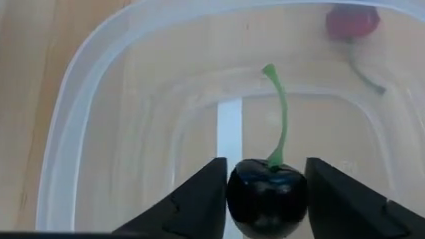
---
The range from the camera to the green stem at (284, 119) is 0.15 m.
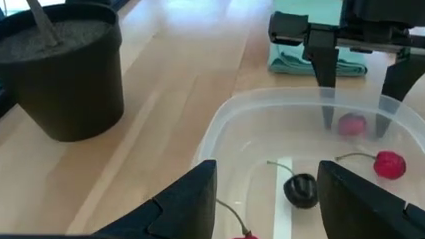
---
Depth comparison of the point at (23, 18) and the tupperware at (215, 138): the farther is the point at (23, 18).
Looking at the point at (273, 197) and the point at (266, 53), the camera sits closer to the point at (273, 197).
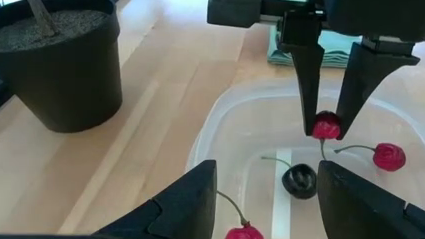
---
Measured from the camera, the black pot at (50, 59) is 0.25 m away.
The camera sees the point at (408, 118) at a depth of 0.24 m.
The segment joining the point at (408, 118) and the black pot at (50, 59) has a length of 0.28 m.
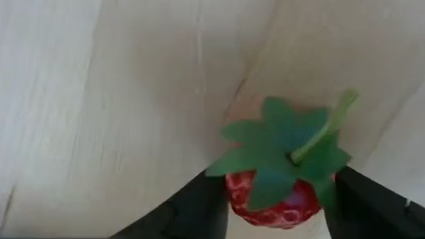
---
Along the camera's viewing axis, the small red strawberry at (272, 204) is 0.08 m out.
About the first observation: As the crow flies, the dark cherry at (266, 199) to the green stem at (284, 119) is 0.07 m.
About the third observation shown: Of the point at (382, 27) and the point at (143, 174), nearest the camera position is the point at (382, 27).
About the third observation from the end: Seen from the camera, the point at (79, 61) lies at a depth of 0.26 m.
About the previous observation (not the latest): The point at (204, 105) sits 0.33 m from the camera.
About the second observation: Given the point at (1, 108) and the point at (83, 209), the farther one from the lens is the point at (1, 108).
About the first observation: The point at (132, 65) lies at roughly 0.17 m from the camera.
